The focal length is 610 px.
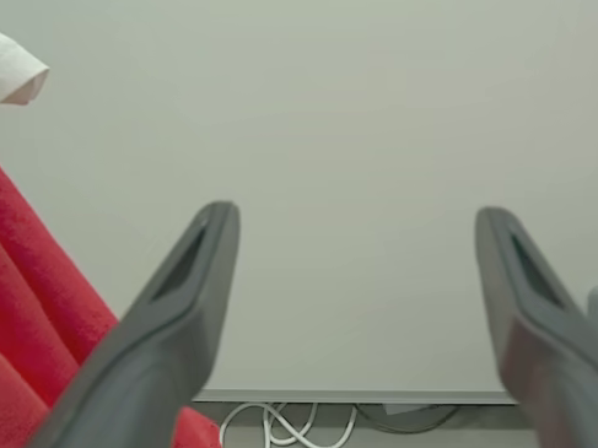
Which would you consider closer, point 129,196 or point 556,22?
point 556,22

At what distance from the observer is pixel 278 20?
691 mm

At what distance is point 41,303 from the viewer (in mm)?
215

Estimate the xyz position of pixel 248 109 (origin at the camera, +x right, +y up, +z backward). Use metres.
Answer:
(-0.061, 0.140, -0.739)

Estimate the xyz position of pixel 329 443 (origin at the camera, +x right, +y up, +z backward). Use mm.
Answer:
(45, -318, -886)

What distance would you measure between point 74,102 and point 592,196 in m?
0.65

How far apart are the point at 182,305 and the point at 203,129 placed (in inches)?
27.31

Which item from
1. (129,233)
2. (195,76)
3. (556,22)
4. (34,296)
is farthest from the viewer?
(129,233)

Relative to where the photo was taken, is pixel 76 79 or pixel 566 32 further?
pixel 76 79

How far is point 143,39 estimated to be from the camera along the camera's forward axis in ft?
2.40

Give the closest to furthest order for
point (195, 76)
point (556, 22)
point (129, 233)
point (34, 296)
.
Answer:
point (34, 296), point (556, 22), point (195, 76), point (129, 233)

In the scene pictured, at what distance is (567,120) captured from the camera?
0.67 meters

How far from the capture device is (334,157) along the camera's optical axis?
0.74m

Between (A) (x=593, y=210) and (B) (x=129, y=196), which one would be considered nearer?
(A) (x=593, y=210)

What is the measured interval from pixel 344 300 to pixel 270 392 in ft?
0.62

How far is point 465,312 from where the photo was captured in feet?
2.57

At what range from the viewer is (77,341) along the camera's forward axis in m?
0.22

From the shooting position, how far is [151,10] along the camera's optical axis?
2.352 feet

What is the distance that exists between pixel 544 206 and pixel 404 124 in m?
0.20

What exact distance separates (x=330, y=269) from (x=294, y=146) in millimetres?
171

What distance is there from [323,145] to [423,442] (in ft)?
1.50

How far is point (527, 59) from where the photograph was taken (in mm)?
651

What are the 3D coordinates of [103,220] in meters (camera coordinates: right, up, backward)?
(-0.260, 0.006, -0.837)
